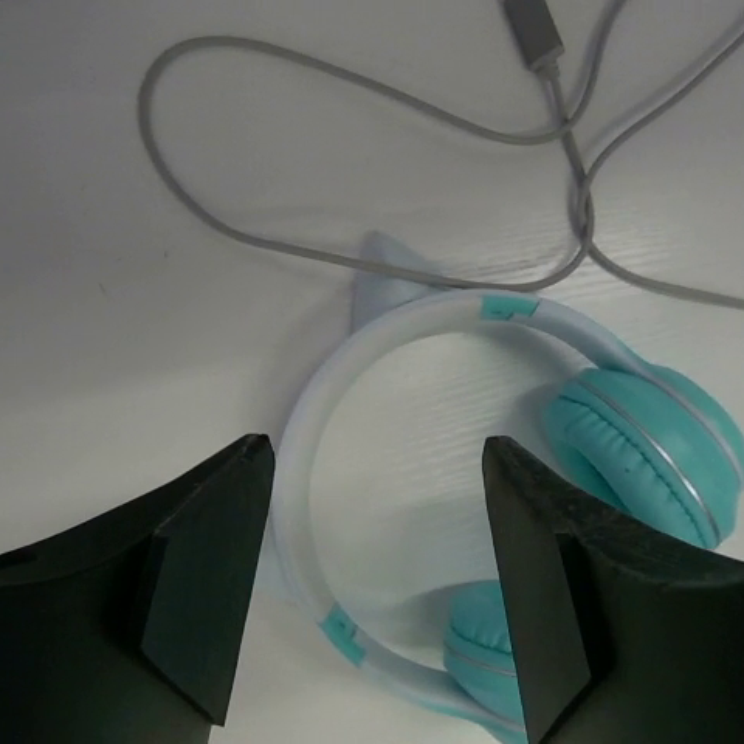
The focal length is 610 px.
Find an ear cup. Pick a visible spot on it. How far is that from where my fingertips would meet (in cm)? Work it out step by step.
Where the fingertips would meet: pixel (374, 446), depth ~ 14.9 cm
Ear cup: pixel (478, 642), depth ~ 22.6 cm
Ahead = object depth - fingertip depth = 22.6 - 14.9 = 7.7 cm
Right of the fingertips ~ 3.6 cm
Down from the fingertips ~ 8.2 cm
Total distance = sqrt(ahead**2 + right**2 + down**2) = sqrt(7.7**2 + 3.6**2 + 8.2**2) = 11.8 cm
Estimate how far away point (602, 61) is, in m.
0.292
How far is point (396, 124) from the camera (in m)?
0.279
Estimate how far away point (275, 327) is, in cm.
27.0
